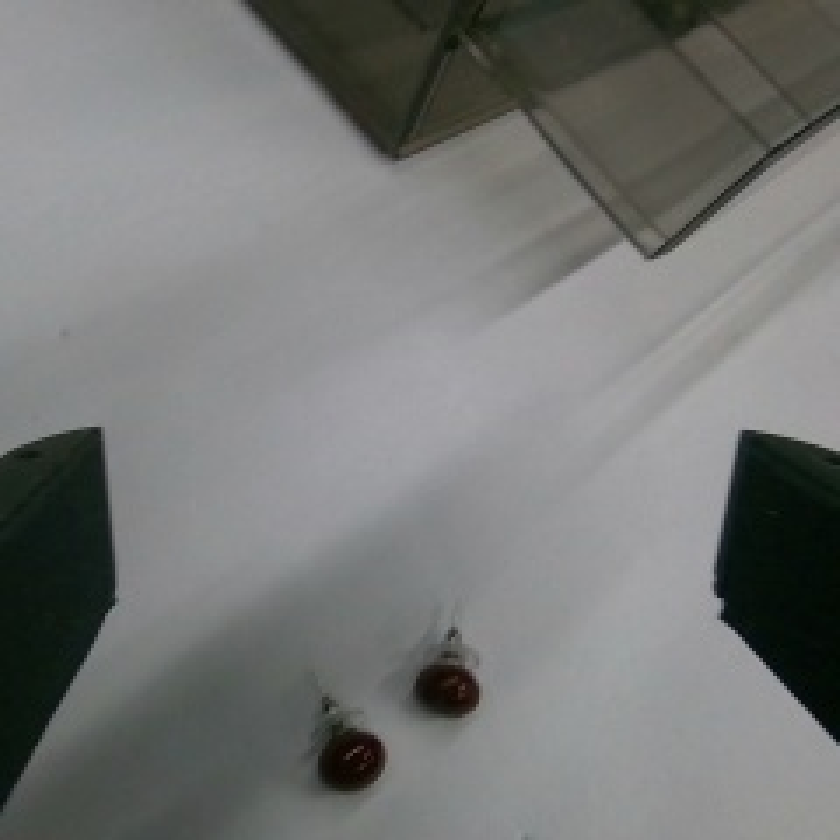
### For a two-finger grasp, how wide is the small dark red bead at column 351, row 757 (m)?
0.011 m

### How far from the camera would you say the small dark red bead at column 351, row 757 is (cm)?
13.0 cm

